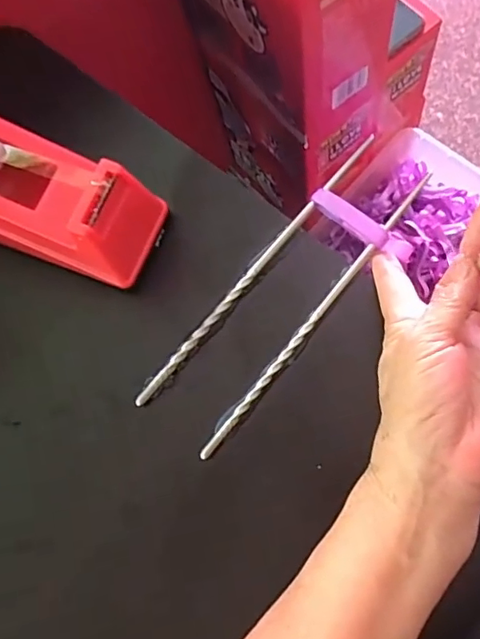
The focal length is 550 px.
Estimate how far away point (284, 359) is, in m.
0.331
